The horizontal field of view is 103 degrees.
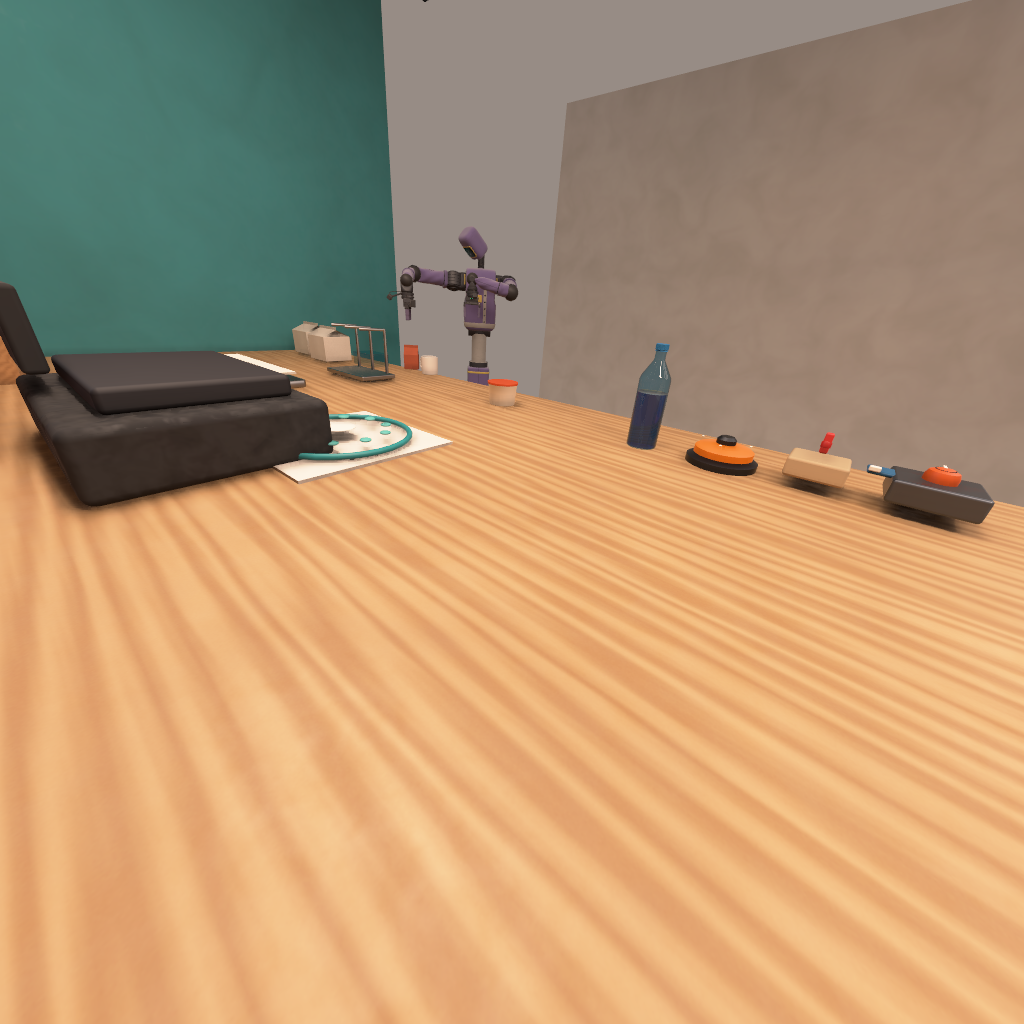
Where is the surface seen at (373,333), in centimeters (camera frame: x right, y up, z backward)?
(-107.9, 139.0, -313.1)

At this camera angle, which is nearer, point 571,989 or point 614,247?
point 571,989

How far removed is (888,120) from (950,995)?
4.816 metres

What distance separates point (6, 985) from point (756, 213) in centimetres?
504.5

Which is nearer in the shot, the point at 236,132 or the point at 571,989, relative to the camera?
the point at 571,989

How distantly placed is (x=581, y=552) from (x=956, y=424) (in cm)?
428.9

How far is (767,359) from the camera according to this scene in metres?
3.827

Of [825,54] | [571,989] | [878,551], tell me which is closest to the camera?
[571,989]

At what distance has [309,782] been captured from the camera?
33.6cm

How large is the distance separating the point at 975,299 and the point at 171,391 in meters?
4.763

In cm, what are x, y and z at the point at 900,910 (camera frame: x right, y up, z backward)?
(27.8, -28.6, -28.8)

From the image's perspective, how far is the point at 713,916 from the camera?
27.8cm

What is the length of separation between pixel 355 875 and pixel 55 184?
295.4 cm

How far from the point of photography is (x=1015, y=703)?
46.1 cm

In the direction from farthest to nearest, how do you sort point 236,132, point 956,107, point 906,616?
point 956,107, point 236,132, point 906,616

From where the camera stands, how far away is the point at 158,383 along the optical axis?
76.5 cm

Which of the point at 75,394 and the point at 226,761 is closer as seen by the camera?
the point at 226,761

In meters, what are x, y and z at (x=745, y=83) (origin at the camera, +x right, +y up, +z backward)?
(1.939, 3.558, -3.337)

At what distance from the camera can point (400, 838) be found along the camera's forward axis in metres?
0.306

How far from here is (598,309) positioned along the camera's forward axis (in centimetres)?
469.9

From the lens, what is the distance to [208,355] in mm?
1094

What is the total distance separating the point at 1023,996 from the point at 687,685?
26.0 cm

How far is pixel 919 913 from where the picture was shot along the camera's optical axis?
11.31 inches
